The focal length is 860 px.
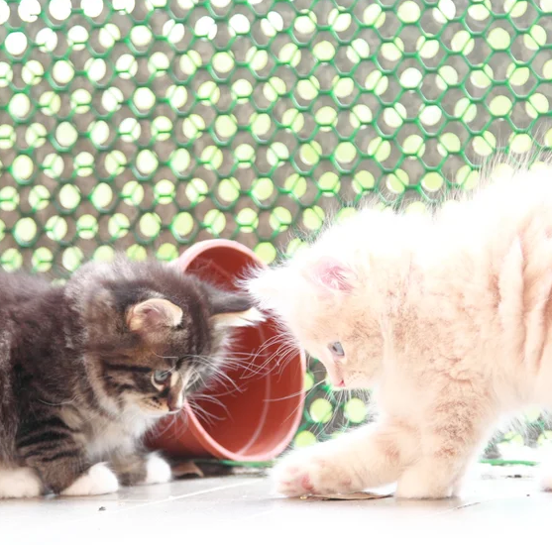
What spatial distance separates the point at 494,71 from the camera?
9.15 ft

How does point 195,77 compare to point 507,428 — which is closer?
point 507,428

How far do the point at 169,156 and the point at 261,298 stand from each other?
93 cm

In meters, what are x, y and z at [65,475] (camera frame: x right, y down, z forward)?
(-0.50, 0.48, 2.05)

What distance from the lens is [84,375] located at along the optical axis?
2.12 metres

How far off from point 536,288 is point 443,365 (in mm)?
246

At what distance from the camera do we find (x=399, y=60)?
112 inches

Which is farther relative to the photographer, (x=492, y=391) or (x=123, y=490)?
(x=123, y=490)

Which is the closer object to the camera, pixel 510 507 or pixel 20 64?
pixel 510 507

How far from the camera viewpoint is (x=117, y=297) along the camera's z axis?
83.8 inches

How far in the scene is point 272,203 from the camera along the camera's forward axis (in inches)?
114

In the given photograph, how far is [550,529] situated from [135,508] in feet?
2.72

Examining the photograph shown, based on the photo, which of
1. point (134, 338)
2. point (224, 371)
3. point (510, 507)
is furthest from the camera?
point (224, 371)

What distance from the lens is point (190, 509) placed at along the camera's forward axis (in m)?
1.74

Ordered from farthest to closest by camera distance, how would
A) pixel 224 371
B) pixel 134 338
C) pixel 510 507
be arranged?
pixel 224 371 → pixel 134 338 → pixel 510 507

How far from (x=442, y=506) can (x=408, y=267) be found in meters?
0.53

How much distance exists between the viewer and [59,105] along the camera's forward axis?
3.00 metres

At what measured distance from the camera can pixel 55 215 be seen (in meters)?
2.98

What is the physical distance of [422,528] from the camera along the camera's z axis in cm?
139

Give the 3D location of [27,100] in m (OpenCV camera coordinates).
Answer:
(-0.87, -0.60, 3.01)

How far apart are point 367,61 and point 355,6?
187 millimetres

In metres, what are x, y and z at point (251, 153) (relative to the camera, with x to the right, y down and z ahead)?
(-0.08, -0.41, 2.95)

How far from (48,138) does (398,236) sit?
152cm
